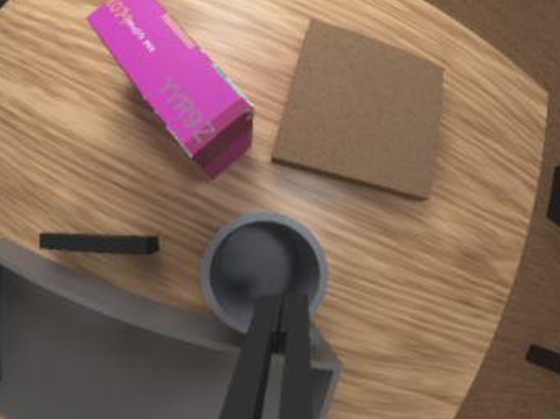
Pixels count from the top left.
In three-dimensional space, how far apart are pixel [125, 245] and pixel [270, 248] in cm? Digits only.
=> 11.0
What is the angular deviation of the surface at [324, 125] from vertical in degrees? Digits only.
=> 90
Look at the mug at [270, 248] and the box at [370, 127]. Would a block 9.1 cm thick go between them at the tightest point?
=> Nope.
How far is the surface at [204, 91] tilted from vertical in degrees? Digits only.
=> 90
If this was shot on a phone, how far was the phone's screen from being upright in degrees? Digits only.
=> 84
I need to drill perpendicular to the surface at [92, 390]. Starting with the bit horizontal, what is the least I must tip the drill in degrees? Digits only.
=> 90
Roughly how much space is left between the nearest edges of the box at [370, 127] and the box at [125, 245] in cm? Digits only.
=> 10.7
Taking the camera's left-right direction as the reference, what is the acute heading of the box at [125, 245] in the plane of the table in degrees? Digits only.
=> 1
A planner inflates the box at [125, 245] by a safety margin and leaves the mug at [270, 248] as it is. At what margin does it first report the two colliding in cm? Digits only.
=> 4.6
